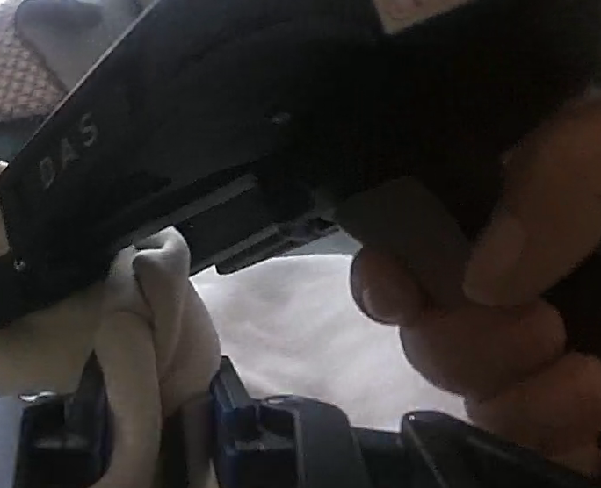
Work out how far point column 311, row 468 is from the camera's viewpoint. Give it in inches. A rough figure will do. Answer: 3 in
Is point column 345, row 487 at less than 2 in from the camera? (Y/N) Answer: N
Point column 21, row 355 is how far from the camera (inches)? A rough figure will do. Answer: 6 in
